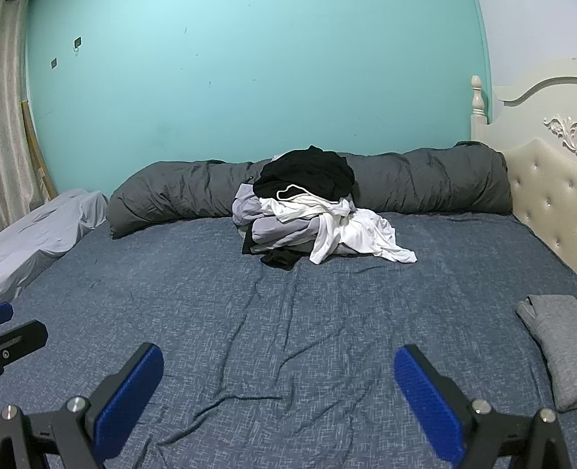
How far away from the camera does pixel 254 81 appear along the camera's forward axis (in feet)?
3.860

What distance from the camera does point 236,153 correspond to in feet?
4.402

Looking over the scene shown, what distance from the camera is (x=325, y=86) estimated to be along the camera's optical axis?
3.791 ft

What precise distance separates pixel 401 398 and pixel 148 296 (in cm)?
66.7

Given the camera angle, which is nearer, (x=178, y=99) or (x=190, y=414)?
(x=190, y=414)

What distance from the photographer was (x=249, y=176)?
113.6 centimetres

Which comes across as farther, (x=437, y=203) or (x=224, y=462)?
(x=437, y=203)

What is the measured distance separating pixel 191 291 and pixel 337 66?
1.124m

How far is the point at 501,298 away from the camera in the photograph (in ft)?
1.708

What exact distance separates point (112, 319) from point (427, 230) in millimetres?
1003

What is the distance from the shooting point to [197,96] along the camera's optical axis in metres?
1.228

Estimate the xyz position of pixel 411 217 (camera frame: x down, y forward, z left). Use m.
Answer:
(-0.070, 0.952, -0.452)

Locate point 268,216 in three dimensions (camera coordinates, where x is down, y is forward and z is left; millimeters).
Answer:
(-52, 812, 58)

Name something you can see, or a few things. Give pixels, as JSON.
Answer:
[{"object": "light grey pillow", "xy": [36, 237]}, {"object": "cream tufted headboard", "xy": [573, 210]}]

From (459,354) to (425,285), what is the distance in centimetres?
22.5

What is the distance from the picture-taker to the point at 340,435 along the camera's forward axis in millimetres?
336

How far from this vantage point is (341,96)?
1.168 metres

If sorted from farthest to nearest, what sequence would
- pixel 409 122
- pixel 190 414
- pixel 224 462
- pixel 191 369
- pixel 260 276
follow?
pixel 409 122 > pixel 260 276 > pixel 191 369 > pixel 190 414 > pixel 224 462
